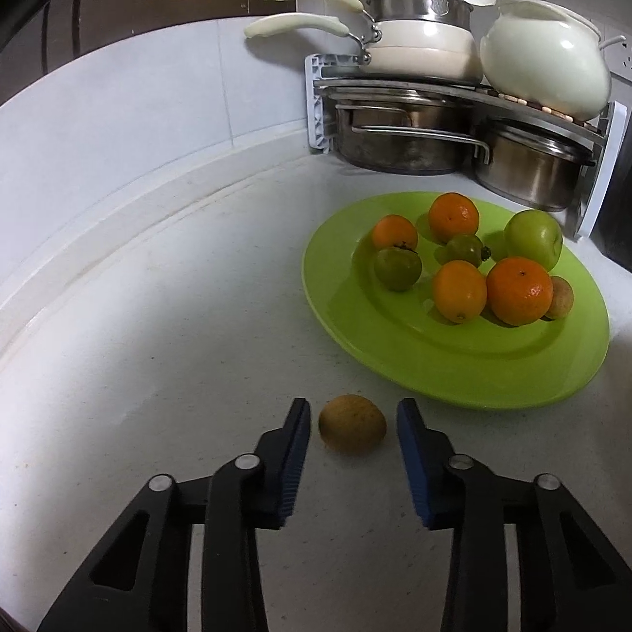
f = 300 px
Sweeping the green apple closer to the small brown fruit located at (352,424): fingers go on which side of the green apple, left or right, in the camera view?

right

To slip past the green apple without contact, should the gripper travel along the left or right part of the frame?

left

Going by the picture, should the green plate located at (454,370) be shifted right or left to make it less off-centre?

left

After spinning the image half a turn, is the green plate located at (454,370) on the left-hand side?

yes

